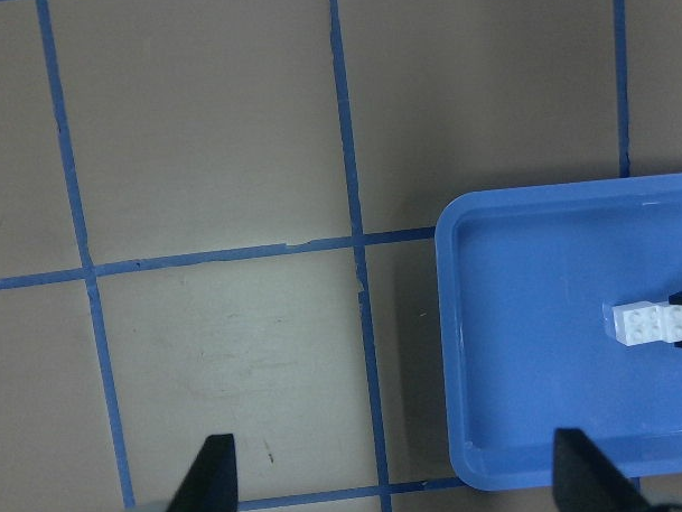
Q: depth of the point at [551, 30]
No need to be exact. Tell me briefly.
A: Depth: 44 cm.
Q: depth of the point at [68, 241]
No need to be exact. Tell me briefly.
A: Depth: 46 cm.
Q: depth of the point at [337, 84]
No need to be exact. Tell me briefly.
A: Depth: 45 cm.
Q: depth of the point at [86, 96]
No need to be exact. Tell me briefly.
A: Depth: 45 cm.
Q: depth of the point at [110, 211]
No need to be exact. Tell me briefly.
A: Depth: 46 cm.
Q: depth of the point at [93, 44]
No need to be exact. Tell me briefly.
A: Depth: 44 cm.
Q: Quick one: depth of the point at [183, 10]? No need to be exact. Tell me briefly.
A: It's 44 cm away.
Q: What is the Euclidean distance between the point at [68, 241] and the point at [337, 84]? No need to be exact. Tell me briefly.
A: ~27 cm
